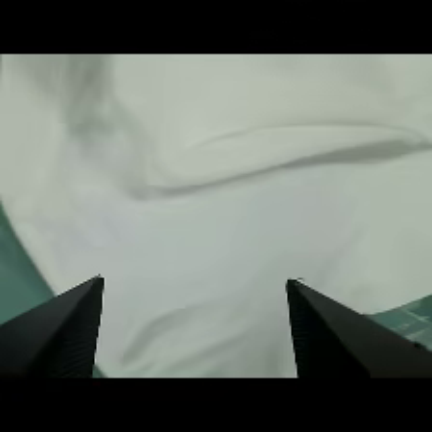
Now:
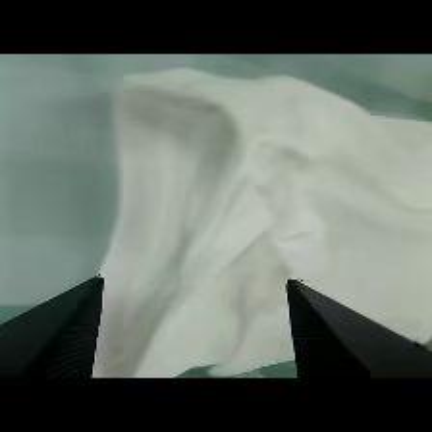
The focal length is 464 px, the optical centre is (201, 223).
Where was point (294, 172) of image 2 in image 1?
out of view
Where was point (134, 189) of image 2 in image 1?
out of view
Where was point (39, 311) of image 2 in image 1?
on the gripper
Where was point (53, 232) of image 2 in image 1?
out of view
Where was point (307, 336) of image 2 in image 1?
on the gripper
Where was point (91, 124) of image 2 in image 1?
out of view
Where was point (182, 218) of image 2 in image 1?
out of view
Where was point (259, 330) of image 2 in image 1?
[243, 158]
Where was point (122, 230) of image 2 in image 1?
out of view
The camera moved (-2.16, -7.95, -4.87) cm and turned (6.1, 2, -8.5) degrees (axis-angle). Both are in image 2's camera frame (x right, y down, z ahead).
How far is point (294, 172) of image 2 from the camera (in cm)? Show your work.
Match in image 1: out of view, so can't triangulate
Estimated depth ≈ 26.6 cm
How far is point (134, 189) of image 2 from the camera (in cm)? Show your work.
Match in image 1: out of view, so can't triangulate
Estimated depth ≈ 22.5 cm
